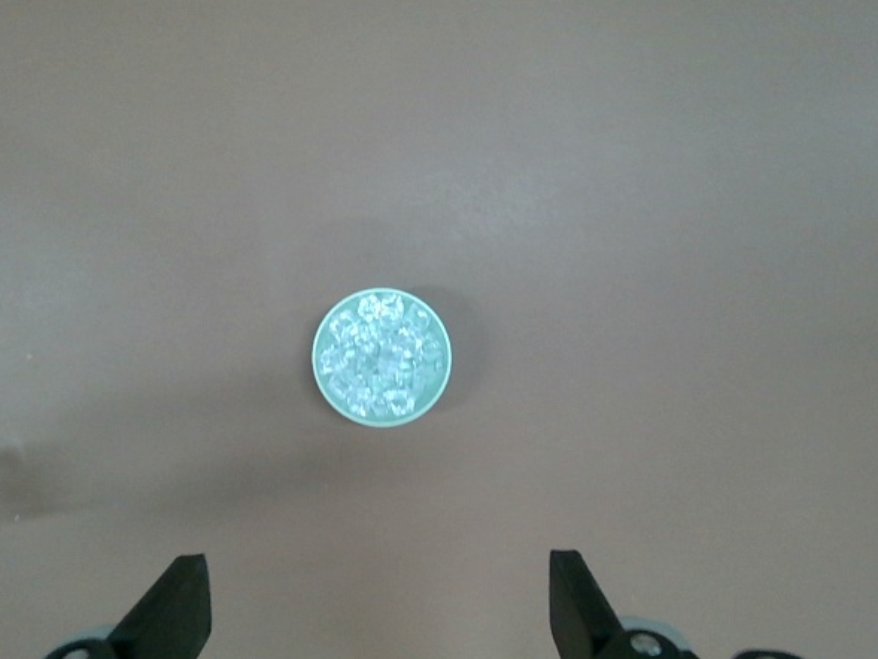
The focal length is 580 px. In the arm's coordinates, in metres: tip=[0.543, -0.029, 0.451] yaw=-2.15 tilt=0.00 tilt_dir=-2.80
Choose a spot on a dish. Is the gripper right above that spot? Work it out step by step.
Dish: pixel (321, 383)
Going straight down, the gripper lands at: (401, 363)
Error right in the picture ≈ -0.079 m
Error up in the picture ≈ -0.018 m
Picture right, in the arm's axes = (cos(yaw), sin(yaw)) = (cos(-2.15), sin(-2.15)) = (-0.547, -0.837)
Picture up, in the arm's axes = (-sin(yaw), cos(yaw)) = (0.837, -0.547)
Move = error right × picture right + error up × picture up = -0.079 × (-0.547, -0.837) + (-0.018) × (0.837, -0.547) = (0.028, 0.076) m
New position = tip + move = (0.543, -0.029) + (0.028, 0.076) = (0.571, 0.047) m
Distance to move = √(0.028² + 0.076²) = 0.081 m
Lined up (within 0.02 m)? 0.081 ≥ 0.02, so no
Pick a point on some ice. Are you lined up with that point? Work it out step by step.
Ice: pixel (380, 357)
Going straight down, the gripper lands at: (401, 363)
Error right in the picture ≈ -0.021 m
Error up in the picture ≈ 0.007 m
Picture right, in the arm's axes = (cos(yaw), sin(yaw)) = (cos(-2.15), sin(-2.15)) = (-0.547, -0.837)
Picture up, in the arm's axes = (-sin(yaw), cos(yaw)) = (0.837, -0.547)
Move = error right × picture right + error up × picture up = -0.021 × (-0.547, -0.837) + 0.007 × (0.837, -0.547) = (0.017, 0.014) m
New position = tip + move = (0.543, -0.029) + (0.017, 0.014) = (0.560, -0.015) m
Distance to move = √(0.017² + 0.014²) = 0.022 m
Lined up (within 0.02 m)? 0.022 ≥ 0.02, so no
